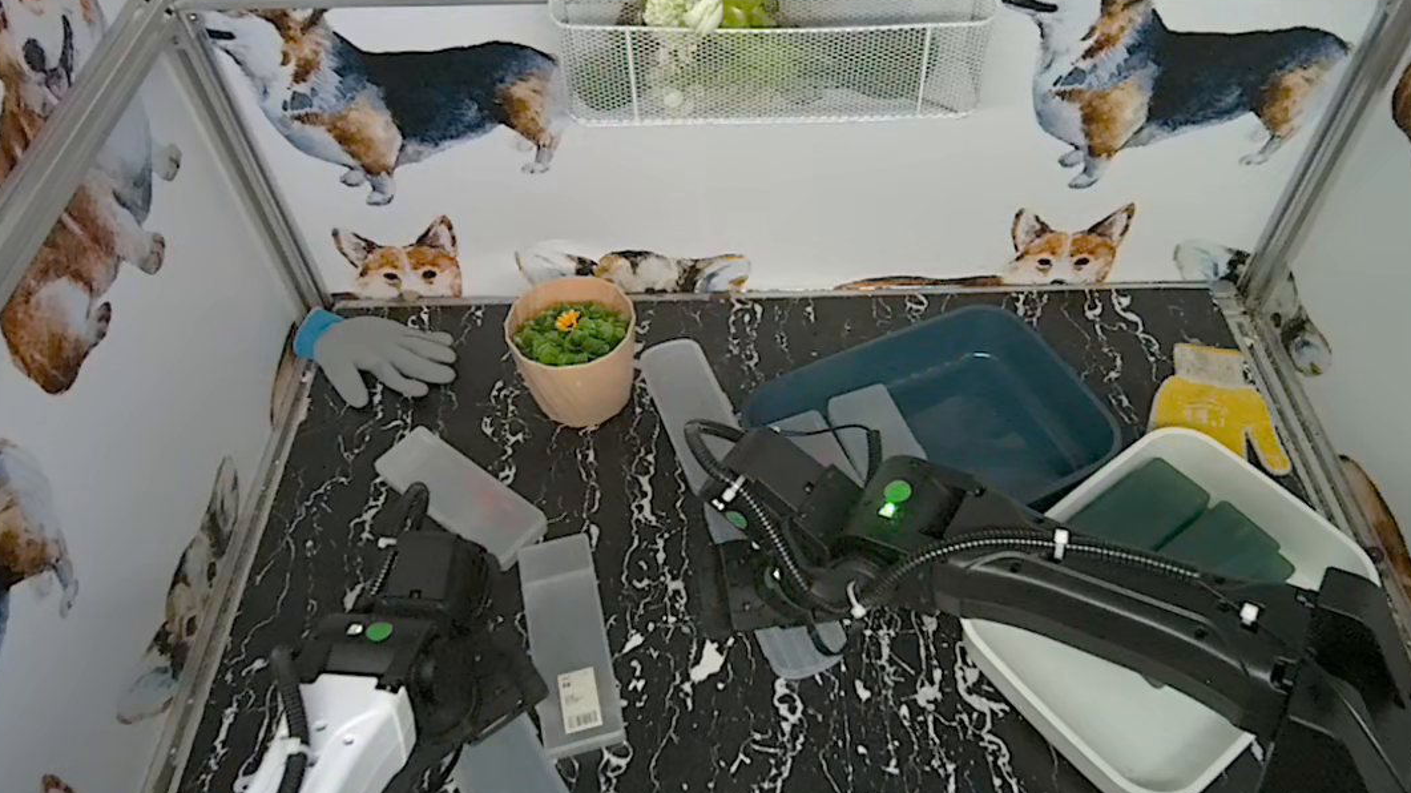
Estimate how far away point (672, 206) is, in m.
1.20
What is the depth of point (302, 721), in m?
0.52
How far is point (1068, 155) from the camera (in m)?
1.15
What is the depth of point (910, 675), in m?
0.93
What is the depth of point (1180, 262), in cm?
126.7
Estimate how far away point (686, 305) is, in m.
1.24
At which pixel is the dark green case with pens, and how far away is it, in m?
(1152, 500), 0.994 m
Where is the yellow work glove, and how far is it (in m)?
(1209, 393), 1.127 m
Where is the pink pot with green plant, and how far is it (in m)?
(571, 338), 1.032 m
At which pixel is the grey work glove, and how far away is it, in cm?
(351, 347), 118.9 cm
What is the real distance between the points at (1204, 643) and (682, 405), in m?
0.72
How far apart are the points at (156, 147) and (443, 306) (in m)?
0.38
